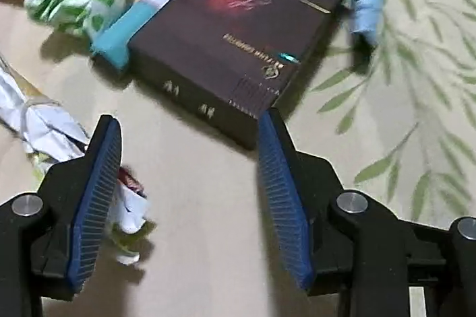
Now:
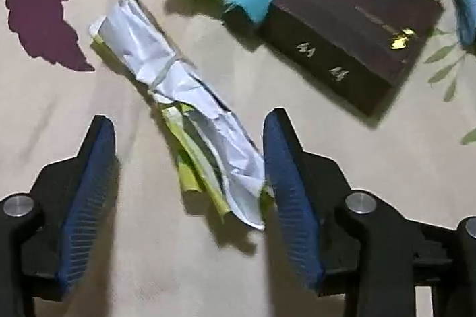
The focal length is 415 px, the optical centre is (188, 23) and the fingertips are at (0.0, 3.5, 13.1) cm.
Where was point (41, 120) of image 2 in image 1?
out of view
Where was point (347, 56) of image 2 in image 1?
[209, 92]
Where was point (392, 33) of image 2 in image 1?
[265, 61]
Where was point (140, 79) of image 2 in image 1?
[10, 124]
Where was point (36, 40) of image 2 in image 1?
out of view
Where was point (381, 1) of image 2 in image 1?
[257, 23]
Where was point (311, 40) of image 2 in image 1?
[173, 77]
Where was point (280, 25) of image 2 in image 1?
[146, 62]
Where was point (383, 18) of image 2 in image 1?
[256, 44]
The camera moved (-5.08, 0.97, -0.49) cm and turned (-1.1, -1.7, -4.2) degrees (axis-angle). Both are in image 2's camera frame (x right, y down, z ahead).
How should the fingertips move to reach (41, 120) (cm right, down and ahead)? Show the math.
Same point in image 1: out of view, so can't triangulate
Estimated depth ≈ 13.9 cm
Right of the camera ≈ -5.2 cm
Down from the camera ≈ 3.4 cm
Offset = (right, down, depth) - fingertips = (-5.2, 3.4, 13.9) - (0.0, 3.5, 13.1) = (-5.2, -0.1, 0.8) cm
Between the fingers? no
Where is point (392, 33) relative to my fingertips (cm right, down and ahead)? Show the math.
Same point in image 1: (265, 61)
Lens distortion: too large to triangulate
Estimated depth ≈ 14.1 cm
Right of the camera ≈ 7.6 cm
Down from the camera ≈ 0.4 cm
Offset = (right, down, depth) - fingertips = (7.6, 0.4, 14.1) - (0.0, 3.5, 13.1) = (7.6, -3.1, 1.0) cm
Between the fingers? no
